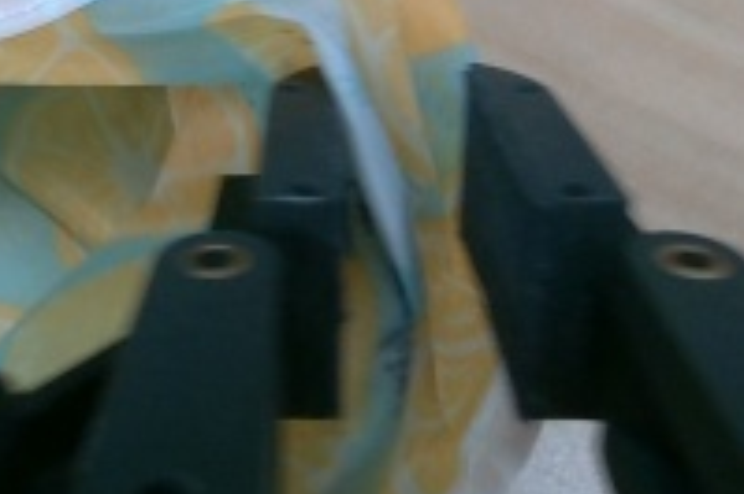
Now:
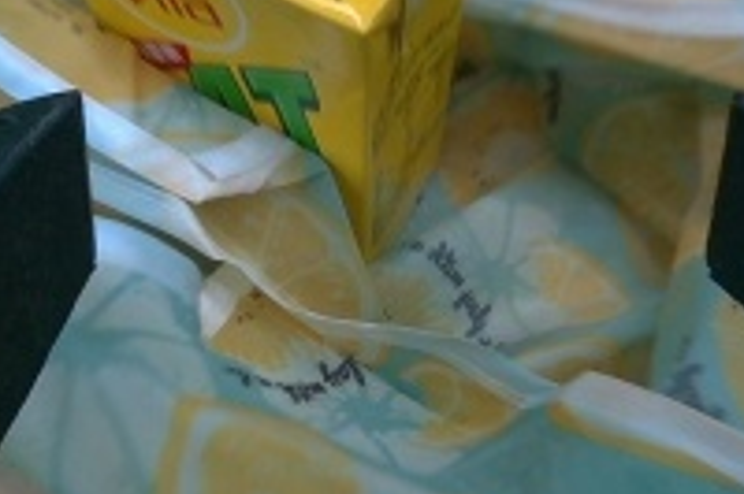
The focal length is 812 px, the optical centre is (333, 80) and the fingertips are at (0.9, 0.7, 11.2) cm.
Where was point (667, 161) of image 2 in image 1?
[109, 157]
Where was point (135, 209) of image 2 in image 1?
out of view
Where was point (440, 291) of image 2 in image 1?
out of view
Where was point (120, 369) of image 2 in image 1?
out of view
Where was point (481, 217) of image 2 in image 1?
out of view
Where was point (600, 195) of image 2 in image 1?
[34, 215]
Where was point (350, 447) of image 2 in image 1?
out of view
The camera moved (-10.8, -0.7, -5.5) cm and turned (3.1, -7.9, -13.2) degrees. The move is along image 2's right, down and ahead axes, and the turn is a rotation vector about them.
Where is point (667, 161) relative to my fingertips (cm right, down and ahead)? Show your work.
Same point in image 1: (109, 157)
Lens distortion: small
Corrected for the turn = (109, 157) rotated by (-3.1, 7.9, 13.2) degrees = (208, 159)
Disparity in x = 208 - 667 = -459 px
Pixels from centre = 208 - 333 = -125 px
Depth = (focal length * move right - pixels from centre * move ahead) / disparity = (812 * (-10.8) - (-125) * (-5.5)) / (-459) = (-8769.6 - 687.5) / (-459) = -9457.1 / (-459) = 20.6 cm
Right of the camera = (x - centre x) * depth / focal length = (667 - 333) * 20.6 / 812 = 8.5 cm
Down from the camera = (y - centre y) * depth / focal length = (161 - 80) * 20.6 / 812 = 2.1 cm
From the fingertips = (right, down, depth) - fingertips = (8.5, 2.1, 20.6) - (0.9, 0.7, 11.2) = (7.6, 1.4, 9.4) cm
Would the fingertips close on that exact spot? no
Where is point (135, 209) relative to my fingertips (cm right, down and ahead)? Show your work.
Same point in image 1: out of view, so can't triangulate
Depth ~ 16.0 cm
Right of the camera = (x - centre x) * depth / focal length = (135 - 333) * 16.0 / 812 = -3.9 cm
Down from the camera = (y - centre y) * depth / focal length = (209 - 80) * 16.0 / 812 = 2.5 cm
From the fingertips = (right, down, depth) - fingertips = (-3.9, 2.5, 16.0) - (0.9, 0.7, 11.2) = (-4.8, 1.8, 4.8) cm
Would the fingertips close on that exact spot? no
